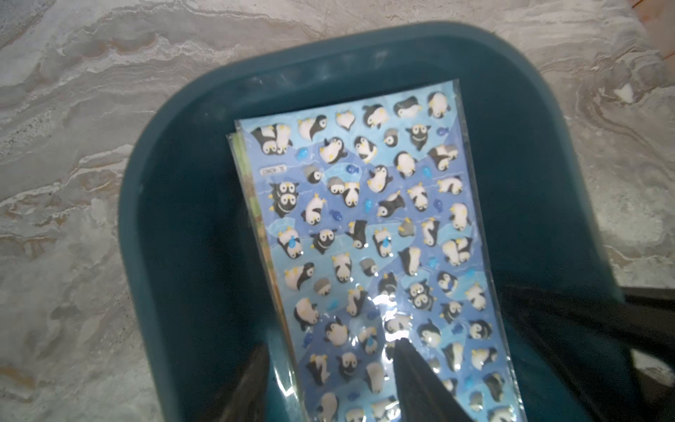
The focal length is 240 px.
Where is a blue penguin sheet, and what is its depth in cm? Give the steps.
Pixel: (354, 173)
Edge pixels: (272, 292), (483, 249)
Apparent size = √((483 − 272)² + (292 − 249)²) = 215 px
Real size ≈ 9.7 cm
Distance = focal length × real size ÷ apparent size = 240 × 9.7 ÷ 215 = 10.8 cm
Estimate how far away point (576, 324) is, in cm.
9.6
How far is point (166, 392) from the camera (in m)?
0.07
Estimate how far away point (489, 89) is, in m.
0.10
